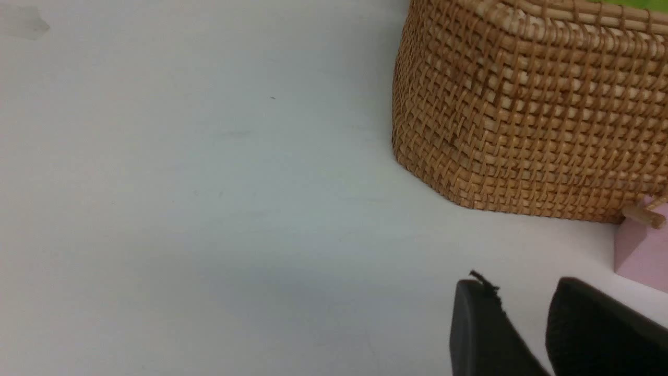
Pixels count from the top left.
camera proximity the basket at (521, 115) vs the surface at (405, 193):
the basket at (521, 115)
